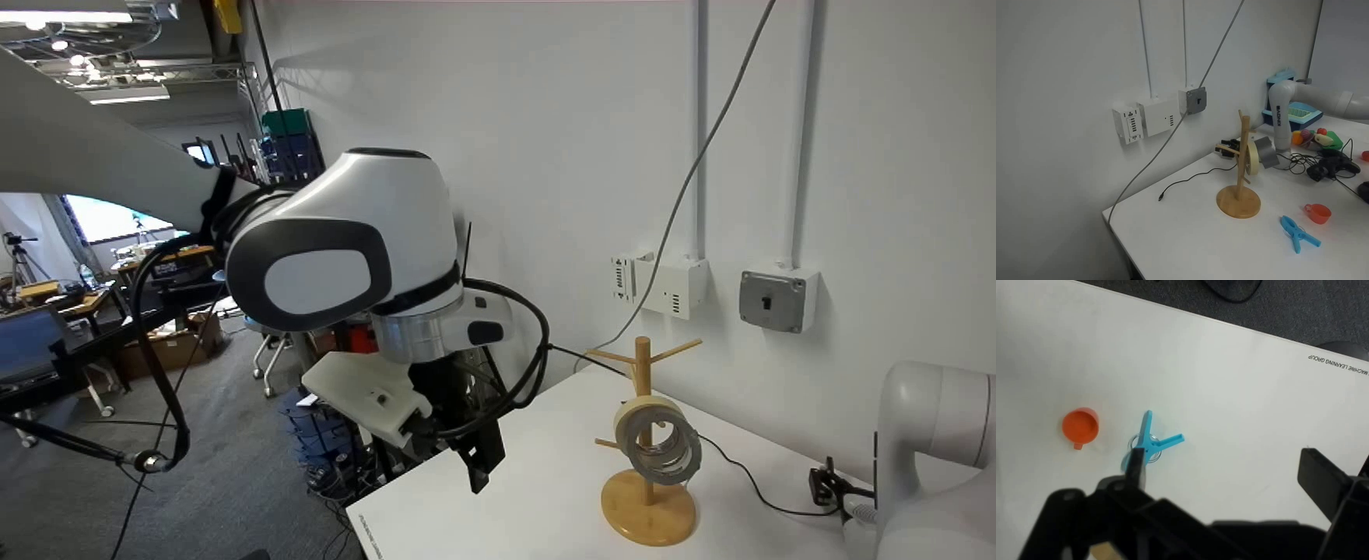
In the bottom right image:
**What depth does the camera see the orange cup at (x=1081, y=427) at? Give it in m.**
Roughly 0.460 meters from the viewpoint.

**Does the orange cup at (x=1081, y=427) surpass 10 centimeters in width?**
No

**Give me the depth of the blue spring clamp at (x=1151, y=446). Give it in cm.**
It's about 49.7 centimeters away.

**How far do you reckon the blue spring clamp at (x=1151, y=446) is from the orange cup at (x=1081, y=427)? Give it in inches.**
4.7 inches

